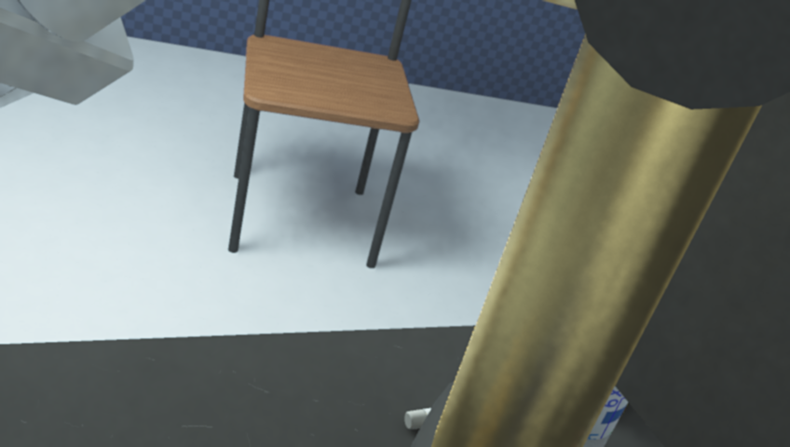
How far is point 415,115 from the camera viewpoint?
2087mm

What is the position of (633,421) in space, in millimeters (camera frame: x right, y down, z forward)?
(213, 177, 738)

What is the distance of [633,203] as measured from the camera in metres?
0.308

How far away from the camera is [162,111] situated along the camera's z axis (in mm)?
2752

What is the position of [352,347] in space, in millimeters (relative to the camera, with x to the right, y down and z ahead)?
(-38, 111, 733)

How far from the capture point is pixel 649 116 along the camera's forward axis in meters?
0.291

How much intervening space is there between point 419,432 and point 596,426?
0.226 meters

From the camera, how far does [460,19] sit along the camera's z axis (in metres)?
3.292

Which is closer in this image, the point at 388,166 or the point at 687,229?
the point at 687,229

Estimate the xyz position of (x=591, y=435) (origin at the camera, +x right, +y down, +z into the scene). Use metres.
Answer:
(0.154, 0.166, 0.646)

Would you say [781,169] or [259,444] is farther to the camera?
[259,444]

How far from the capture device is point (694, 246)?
0.470 metres

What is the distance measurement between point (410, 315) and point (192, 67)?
1.470m

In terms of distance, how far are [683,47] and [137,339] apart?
53.9 cm

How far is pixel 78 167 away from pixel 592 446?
6.715 feet

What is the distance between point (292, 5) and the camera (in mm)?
3178

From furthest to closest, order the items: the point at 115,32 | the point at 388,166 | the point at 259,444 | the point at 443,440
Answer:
the point at 388,166
the point at 259,444
the point at 115,32
the point at 443,440

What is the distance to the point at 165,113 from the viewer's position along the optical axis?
2.746 m

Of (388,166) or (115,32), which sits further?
(388,166)

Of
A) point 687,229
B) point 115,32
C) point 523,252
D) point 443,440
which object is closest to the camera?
point 687,229

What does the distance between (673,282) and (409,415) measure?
0.861 ft

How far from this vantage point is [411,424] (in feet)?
2.167

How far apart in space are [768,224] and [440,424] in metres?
0.198
